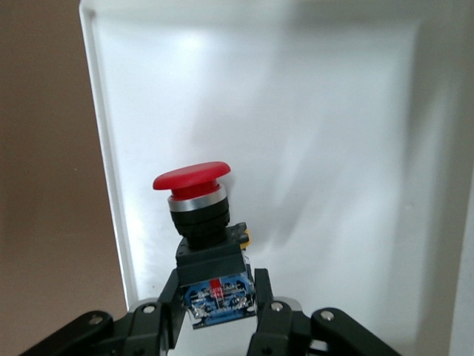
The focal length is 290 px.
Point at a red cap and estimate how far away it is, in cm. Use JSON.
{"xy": [191, 178], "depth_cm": 13.5}
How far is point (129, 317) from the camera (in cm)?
11.7
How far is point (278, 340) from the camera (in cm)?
8.9
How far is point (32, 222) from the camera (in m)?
0.34
